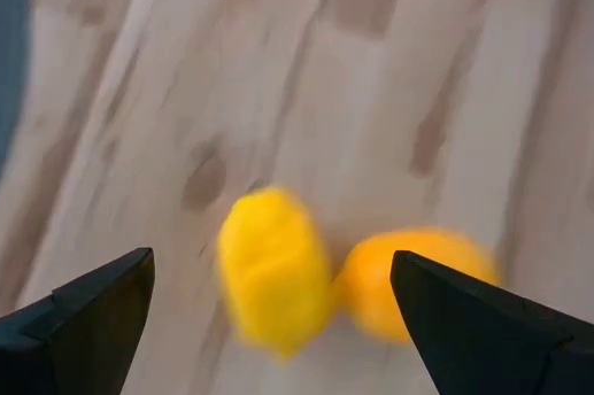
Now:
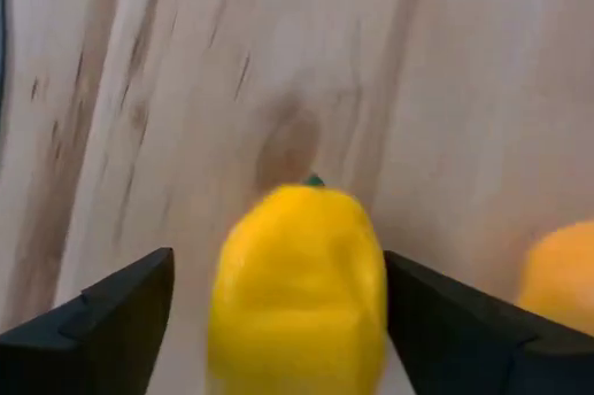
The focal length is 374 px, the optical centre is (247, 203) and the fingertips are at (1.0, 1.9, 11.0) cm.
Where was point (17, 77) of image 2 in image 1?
[27, 114]
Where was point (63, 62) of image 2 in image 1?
[60, 109]
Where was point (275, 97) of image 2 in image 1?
[202, 144]
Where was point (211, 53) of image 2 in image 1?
[162, 115]
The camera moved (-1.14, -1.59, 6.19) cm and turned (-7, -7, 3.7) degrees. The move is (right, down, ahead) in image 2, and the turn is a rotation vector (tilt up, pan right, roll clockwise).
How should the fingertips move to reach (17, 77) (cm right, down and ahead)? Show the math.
Match in image 1: (27, 114)
Lens distortion: small
Without the rotation = (27, 114) rotated by (7, 7, -3.7) degrees = (72, 84)
Shift in x = 72 − 17 = 55 px
Pixels from centre = 72 − 247 = -175 px
Depth = (focal length × move right − pixels from centre × move ahead) ÷ shift = (374 × (-1.14) − (-175) × 6.19) ÷ 55 = (-426.36 − (-1083.25)) ÷ 55 = 656.89 ÷ 55 = 11.9 cm
Right of the camera = (x − centre x) × depth ÷ focal length = (17 − 247) × 11.9 ÷ 374 = -7.3 cm
Down from the camera = (y − centre y) × depth ÷ focal length = (77 − 203) × 11.9 ÷ 374 = -4.0 cm
Offset = (right, down, depth) − fingertips = (-7.3, -4.0, 11.9) − (1.0, 1.9, 11.0) = (-8.3, -5.9, 0.9) cm
Between the fingers? no
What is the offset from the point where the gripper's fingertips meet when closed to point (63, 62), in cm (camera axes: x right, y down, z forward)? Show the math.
Match in image 1: (60, 109)
Lens distortion: small
Without the rotation = (60, 109) rotated by (7, 7, -3.7) degrees = (102, 76)
Shift in x = 102 − 63 = 39 px
Pixels from centre = 102 − 247 = -145 px
Depth = (focal length × move right − pixels from centre × move ahead) ÷ shift = (374 × (-1.14) − (-145) × 6.19) ÷ 39 = (-426.36 − (-897.55)) ÷ 39 = 471.19 ÷ 39 = 12.1 cm
Right of the camera = (x − centre x) × depth ÷ focal length = (63 − 247) × 12.1 ÷ 374 = -6.0 cm
Down from the camera = (y − centre y) × depth ÷ focal length = (62 − 203) × 12.1 ÷ 374 = -4.6 cm
Offset = (right, down, depth) − fingertips = (-6.0, -4.6, 12.1) − (1.0, 1.9, 11.0) = (-7.0, -6.5, 1.1) cm
Between the fingers? no
